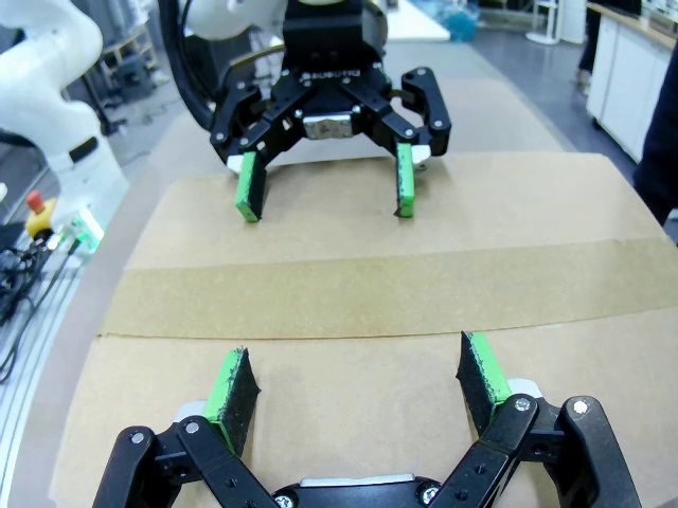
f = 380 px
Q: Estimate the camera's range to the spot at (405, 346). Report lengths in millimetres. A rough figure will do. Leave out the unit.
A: 153
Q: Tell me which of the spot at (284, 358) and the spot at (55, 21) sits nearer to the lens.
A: spot at (284, 358)
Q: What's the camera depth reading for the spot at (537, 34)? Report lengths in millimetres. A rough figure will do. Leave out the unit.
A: 3810
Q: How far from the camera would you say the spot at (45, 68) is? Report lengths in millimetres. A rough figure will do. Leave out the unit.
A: 382
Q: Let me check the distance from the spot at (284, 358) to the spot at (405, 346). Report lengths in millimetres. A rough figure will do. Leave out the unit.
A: 50
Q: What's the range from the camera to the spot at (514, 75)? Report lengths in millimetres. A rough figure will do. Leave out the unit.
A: 2798
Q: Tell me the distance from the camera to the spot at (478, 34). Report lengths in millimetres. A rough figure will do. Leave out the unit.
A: 3766
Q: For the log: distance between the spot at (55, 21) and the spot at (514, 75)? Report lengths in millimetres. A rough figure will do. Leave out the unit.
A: 3318
